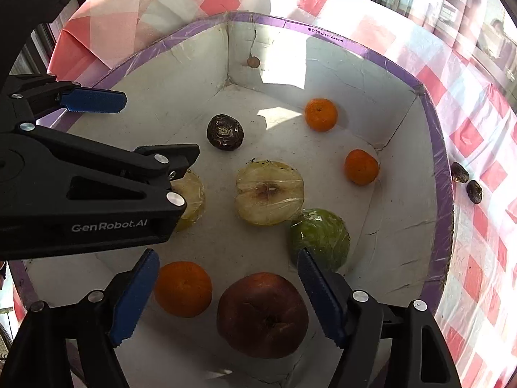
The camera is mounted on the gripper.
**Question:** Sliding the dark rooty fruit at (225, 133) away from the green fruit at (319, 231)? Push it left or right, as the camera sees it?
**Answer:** left

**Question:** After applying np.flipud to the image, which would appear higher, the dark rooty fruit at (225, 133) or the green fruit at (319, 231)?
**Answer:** the green fruit

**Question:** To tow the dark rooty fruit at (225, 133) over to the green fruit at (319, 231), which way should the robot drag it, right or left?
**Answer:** right

